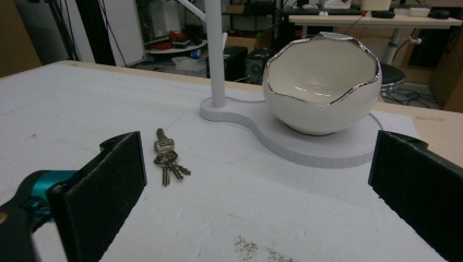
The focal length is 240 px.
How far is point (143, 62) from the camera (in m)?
2.708
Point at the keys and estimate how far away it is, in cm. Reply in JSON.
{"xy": [166, 158], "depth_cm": 27.6}
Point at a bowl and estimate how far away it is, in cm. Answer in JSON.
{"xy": [322, 91], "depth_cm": 33.6}
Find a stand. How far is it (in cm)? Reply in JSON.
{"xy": [328, 147], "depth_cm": 27.6}
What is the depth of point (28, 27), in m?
1.818
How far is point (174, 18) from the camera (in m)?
2.862
